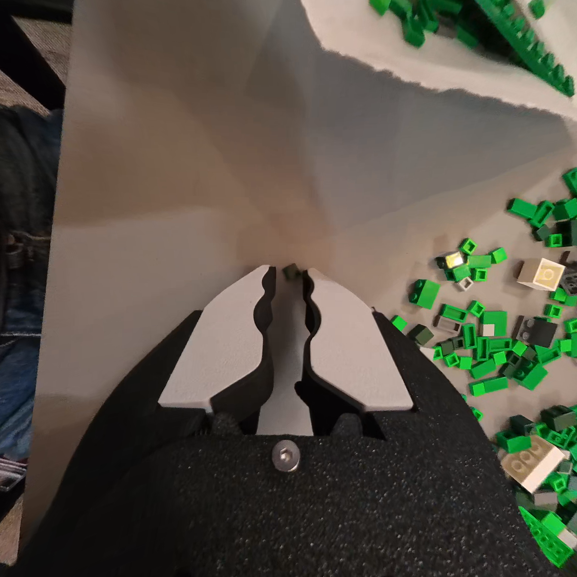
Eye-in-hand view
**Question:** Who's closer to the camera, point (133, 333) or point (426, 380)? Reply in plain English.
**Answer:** Point (426, 380) is nearer the lens.

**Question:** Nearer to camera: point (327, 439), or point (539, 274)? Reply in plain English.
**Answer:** It's point (327, 439).

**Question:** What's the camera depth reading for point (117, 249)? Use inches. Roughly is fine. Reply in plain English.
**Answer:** It's about 5in away.

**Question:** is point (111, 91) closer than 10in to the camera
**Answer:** Yes

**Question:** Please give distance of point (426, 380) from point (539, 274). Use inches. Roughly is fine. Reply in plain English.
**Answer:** They're about 6in apart.

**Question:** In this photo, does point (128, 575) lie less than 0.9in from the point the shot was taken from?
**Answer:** No

